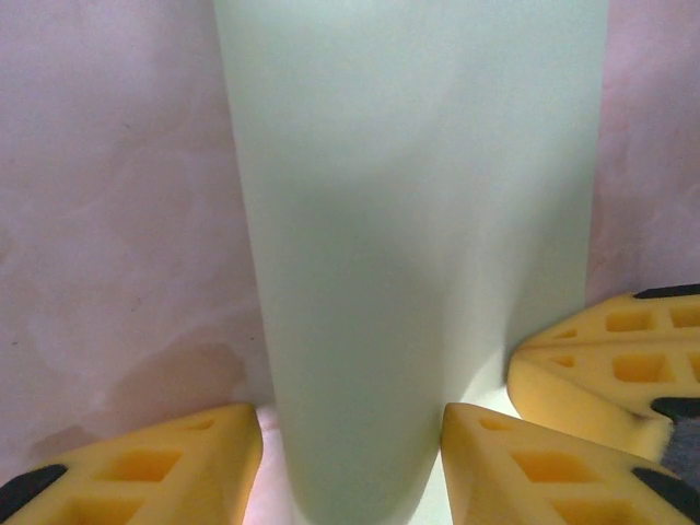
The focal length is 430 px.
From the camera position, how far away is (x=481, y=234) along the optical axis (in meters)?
0.10

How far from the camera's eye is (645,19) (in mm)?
99

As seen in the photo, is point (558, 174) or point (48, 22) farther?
point (558, 174)

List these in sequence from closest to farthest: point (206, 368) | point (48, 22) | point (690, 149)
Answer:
point (48, 22) < point (206, 368) < point (690, 149)

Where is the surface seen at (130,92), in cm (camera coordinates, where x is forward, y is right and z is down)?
(6.7, -3.4, -2.7)

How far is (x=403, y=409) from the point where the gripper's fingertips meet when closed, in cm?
1.5

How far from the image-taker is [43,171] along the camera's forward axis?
0.07 m

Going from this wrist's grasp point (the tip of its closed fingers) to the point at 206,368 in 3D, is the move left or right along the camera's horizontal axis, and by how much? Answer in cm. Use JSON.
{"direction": "left", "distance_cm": 2.8}

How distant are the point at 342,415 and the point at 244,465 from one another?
23 mm

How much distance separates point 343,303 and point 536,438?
0.04m

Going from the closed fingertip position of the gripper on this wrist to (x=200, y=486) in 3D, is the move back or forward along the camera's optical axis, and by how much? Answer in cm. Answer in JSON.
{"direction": "back", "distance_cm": 2.9}

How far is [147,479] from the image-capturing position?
0.07 meters

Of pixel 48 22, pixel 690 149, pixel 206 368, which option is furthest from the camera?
pixel 690 149

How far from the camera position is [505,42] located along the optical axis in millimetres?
88

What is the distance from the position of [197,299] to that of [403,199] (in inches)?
1.74

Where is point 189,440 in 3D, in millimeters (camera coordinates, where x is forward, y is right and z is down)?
(73, -26, 30)

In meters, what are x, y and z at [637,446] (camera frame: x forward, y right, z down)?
(0.077, 0.053, 0.033)

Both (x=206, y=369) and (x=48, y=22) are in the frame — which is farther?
(x=206, y=369)

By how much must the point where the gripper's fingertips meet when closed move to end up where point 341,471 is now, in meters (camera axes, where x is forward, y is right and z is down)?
(0.005, -0.001, 0.013)

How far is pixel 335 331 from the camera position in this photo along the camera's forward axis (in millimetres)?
89

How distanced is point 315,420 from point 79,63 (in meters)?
0.08

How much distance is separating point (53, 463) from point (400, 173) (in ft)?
0.25

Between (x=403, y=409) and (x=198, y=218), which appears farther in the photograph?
(x=403, y=409)

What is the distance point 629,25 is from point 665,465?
0.09 m

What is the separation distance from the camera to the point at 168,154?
72 mm

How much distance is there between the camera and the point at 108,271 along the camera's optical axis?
7.3 centimetres

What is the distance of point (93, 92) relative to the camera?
66mm
